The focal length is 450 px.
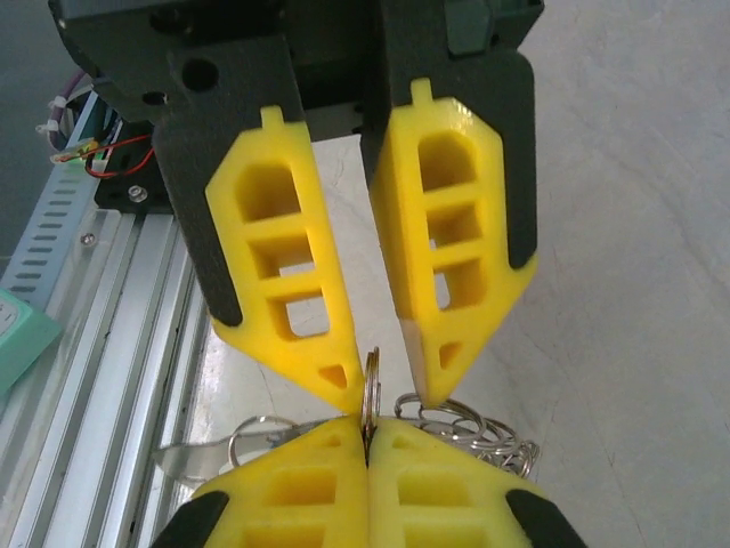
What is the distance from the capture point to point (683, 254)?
13.18 inches

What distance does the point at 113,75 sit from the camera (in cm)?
8.4

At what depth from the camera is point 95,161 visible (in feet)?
1.198

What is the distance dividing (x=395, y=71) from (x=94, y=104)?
0.430 meters

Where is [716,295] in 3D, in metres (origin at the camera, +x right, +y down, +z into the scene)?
(0.256, 0.014, 0.318)

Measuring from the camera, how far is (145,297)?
1.030 ft

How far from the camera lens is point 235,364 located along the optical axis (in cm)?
29.0

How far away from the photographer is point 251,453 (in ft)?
0.864

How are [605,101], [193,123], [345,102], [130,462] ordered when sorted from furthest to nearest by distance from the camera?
[605,101] > [130,462] > [345,102] > [193,123]

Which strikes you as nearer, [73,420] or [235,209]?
[235,209]

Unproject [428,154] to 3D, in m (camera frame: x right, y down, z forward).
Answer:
(0.013, -0.024, 0.087)

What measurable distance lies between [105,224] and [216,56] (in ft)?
1.026

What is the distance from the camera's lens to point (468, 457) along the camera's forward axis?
0.243 feet

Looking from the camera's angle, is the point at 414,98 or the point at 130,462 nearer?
the point at 414,98

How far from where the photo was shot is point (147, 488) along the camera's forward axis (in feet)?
0.844

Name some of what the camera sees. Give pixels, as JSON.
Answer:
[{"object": "keyring", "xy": [371, 383]}]

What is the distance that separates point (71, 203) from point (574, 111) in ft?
1.437

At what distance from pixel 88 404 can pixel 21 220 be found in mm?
167
